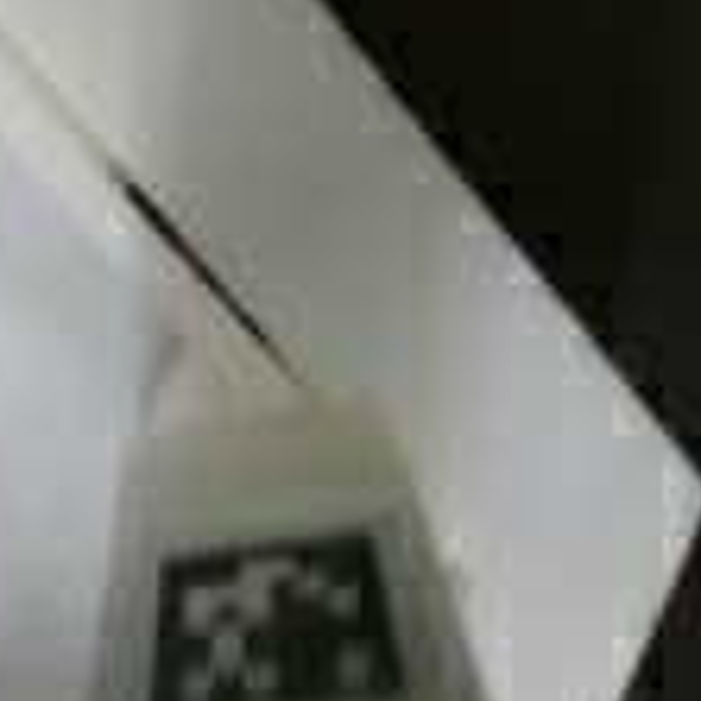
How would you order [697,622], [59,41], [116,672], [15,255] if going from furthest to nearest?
[697,622] > [15,255] > [59,41] > [116,672]

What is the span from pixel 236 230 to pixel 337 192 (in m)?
0.012

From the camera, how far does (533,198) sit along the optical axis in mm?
160

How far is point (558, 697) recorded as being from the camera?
131 millimetres

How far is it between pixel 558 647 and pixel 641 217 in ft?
0.163

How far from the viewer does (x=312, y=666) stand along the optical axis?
0.087 metres

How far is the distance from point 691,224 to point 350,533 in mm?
83

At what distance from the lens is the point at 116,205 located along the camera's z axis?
118 millimetres

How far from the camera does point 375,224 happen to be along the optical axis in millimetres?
120

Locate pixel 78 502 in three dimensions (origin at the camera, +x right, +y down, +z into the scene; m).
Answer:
(-0.043, 0.014, 0.154)

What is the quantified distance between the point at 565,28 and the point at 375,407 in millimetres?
54

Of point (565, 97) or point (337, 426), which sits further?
point (565, 97)

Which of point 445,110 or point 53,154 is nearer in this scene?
point 53,154

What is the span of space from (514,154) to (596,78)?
0.044 feet

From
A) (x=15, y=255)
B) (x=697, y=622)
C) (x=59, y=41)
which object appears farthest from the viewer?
(x=697, y=622)

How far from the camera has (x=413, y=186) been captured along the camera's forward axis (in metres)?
0.120

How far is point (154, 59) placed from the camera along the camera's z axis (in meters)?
0.115

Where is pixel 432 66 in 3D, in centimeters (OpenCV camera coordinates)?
(1.2, -2.4, 15.4)

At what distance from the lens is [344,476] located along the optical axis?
4.44 inches

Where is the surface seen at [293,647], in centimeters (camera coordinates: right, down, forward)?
(-0.5, 1.5, 8.9)

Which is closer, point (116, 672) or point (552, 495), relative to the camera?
point (116, 672)

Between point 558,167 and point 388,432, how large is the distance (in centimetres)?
5.1

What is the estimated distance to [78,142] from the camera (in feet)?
0.382
